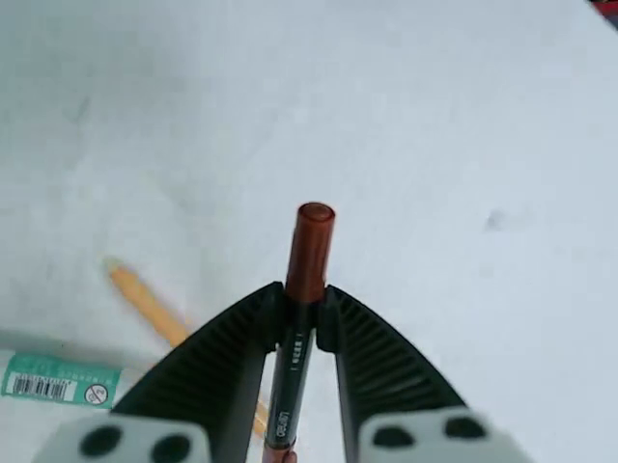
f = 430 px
(1) What's the camera's distance to the dark pen at column 308, row 251? (Unit: inches) Leave out the unit.
Solution: 4.6
(2) Report the depth value at the point at column 354, row 421. (Unit: inches) Leave out the unit.
Solution: 3.2
(3) How far from the camera would you say the point at column 166, row 273 is? (Unit: inches) Leave out the unit.
Solution: 8.9
(4) Work out which of the point at column 533, row 105 and the point at column 37, row 400 is closer to the camera.
Solution: point at column 37, row 400
